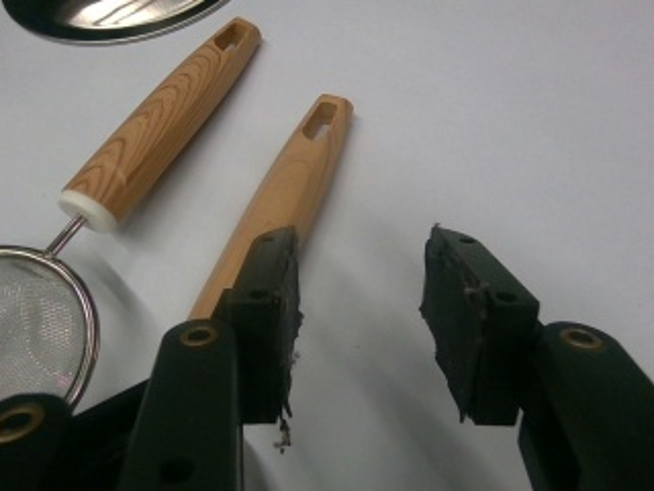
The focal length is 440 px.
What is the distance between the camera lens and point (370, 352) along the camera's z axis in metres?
0.142

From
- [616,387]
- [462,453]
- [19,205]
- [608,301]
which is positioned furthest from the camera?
[19,205]

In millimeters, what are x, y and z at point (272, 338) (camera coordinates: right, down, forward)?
(-9, 16, 74)

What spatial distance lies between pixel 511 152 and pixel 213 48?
13.2cm

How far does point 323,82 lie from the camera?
200 mm

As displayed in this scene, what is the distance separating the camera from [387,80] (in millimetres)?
199

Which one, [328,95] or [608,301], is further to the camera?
[328,95]

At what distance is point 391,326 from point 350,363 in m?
0.018

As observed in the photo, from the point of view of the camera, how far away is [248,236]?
0.466 ft

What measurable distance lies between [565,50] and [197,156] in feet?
0.565

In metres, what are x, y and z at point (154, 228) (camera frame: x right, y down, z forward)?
(-0.066, -0.007, 0.167)

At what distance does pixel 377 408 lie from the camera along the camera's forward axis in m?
0.134

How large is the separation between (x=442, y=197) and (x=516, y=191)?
28mm

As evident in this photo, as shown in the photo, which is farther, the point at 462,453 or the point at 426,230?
the point at 426,230

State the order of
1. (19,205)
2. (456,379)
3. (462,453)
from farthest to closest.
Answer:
(19,205)
(462,453)
(456,379)

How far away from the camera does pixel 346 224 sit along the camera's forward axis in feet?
0.540

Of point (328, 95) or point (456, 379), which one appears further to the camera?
point (328, 95)

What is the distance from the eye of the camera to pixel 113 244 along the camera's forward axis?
0.164m

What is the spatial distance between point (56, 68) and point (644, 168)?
10.37 inches

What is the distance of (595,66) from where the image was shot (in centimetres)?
19.8

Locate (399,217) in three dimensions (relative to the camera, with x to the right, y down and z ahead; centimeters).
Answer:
(2.7, -1.0, 16.5)

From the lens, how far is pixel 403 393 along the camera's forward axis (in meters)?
0.136
